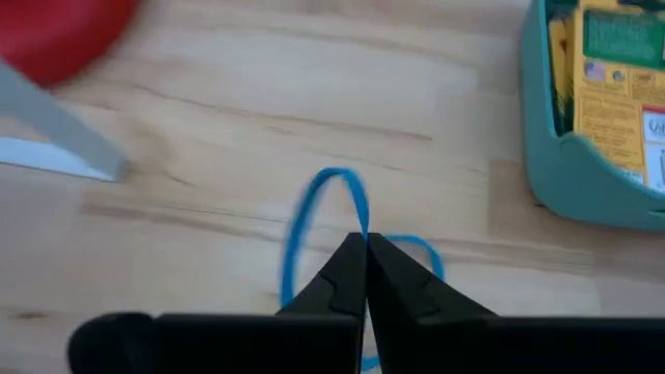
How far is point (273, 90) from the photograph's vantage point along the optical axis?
0.203m

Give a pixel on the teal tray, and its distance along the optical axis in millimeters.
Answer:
(566, 179), 143 millimeters

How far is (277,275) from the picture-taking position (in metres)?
0.166

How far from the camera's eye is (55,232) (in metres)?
0.177

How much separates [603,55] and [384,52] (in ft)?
0.364

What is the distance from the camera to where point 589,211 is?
0.497 feet

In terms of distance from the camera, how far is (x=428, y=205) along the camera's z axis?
0.579 ft

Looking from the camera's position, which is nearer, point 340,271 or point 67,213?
point 340,271

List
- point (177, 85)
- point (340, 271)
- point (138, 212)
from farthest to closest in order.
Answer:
1. point (177, 85)
2. point (138, 212)
3. point (340, 271)

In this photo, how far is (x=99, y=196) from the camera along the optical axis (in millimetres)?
183

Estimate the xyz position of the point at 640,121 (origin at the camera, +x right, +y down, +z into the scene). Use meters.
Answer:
(0.137, -0.030, 0.150)

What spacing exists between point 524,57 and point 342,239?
0.148 meters

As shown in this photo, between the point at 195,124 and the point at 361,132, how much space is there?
0.096m

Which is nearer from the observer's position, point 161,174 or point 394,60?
point 161,174

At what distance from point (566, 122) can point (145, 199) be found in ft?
0.699

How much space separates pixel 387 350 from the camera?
78 millimetres

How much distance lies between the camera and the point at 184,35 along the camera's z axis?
0.219 m

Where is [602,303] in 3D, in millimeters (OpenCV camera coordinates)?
(126, 54, 157)

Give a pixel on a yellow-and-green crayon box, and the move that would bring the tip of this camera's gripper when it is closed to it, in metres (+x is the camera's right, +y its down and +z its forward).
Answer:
[613, 73], offset (0.122, -0.073, 0.049)
